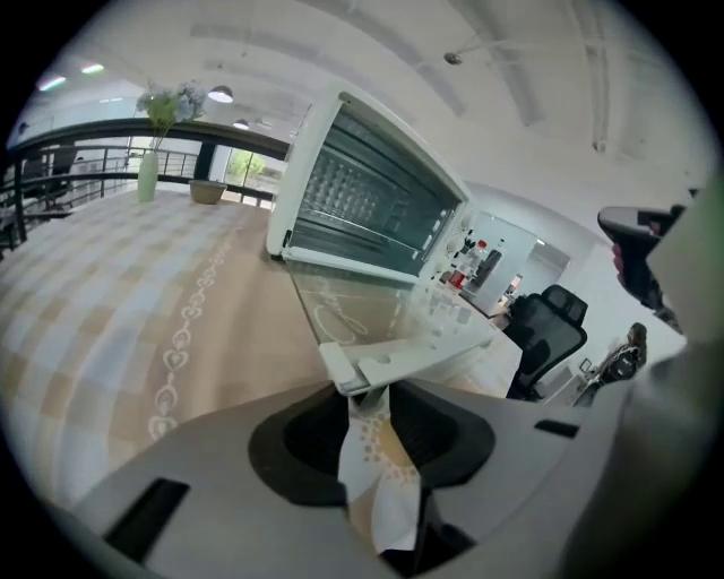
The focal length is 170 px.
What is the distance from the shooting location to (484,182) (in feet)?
6.97

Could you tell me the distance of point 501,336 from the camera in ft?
1.61

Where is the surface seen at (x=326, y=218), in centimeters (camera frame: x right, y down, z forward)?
(-6.2, -11.9, 26.4)

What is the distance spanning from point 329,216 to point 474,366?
347mm

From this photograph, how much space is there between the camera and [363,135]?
0.21 m

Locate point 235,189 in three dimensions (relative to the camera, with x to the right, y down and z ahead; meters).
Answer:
(-5.086, -4.047, 5.225)

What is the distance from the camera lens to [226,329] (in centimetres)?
11.8

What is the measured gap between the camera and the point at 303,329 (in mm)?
162

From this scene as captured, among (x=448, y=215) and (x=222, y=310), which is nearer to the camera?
(x=222, y=310)

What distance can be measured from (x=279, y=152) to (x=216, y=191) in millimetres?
350

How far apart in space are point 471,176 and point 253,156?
6.72 m

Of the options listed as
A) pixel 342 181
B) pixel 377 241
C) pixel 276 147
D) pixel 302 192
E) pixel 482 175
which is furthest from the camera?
pixel 482 175

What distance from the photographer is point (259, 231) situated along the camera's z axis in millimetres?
334

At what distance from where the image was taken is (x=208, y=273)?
158 millimetres

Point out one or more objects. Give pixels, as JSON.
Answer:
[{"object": "handle bar", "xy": [390, 356]}]

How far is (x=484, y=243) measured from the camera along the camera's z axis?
1.690 ft

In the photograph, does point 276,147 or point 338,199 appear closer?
point 338,199

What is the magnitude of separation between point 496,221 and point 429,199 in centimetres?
470.8
